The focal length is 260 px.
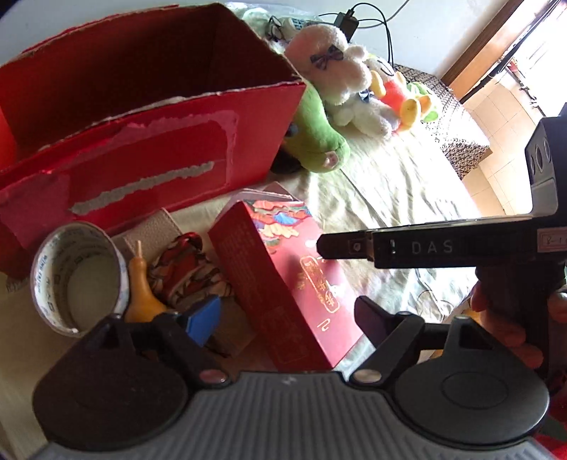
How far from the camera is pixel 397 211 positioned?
1.047ft

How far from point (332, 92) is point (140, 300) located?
28.7 centimetres

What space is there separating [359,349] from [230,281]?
5.27 inches

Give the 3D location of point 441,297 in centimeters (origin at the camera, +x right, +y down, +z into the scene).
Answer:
(18.8, 7.9, 28.7)

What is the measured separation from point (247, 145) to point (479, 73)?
165.5cm

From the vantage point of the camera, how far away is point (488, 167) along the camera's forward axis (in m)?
1.966

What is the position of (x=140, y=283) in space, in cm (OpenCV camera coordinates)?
(-10.1, 3.3, 15.4)

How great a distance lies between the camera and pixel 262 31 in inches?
16.71

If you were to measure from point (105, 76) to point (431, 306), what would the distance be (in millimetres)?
488

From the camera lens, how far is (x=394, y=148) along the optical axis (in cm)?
37.7

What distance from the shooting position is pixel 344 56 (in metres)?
0.251

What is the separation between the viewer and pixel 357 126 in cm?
32.5

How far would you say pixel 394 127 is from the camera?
1.065 ft

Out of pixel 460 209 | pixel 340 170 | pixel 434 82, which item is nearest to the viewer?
pixel 340 170

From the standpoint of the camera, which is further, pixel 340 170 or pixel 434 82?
pixel 434 82

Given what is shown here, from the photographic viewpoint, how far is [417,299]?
0.273m

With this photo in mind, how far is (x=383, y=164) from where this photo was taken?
1.149 ft

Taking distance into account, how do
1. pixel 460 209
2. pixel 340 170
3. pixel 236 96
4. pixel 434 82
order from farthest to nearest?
pixel 434 82 → pixel 460 209 → pixel 340 170 → pixel 236 96

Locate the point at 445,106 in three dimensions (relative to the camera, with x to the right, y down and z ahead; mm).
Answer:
(659, -551, 889)

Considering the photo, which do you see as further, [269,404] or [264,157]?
[264,157]

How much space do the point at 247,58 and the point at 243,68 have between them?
1.2 cm

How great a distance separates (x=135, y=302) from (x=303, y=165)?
0.203 m

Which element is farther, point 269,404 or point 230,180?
point 230,180
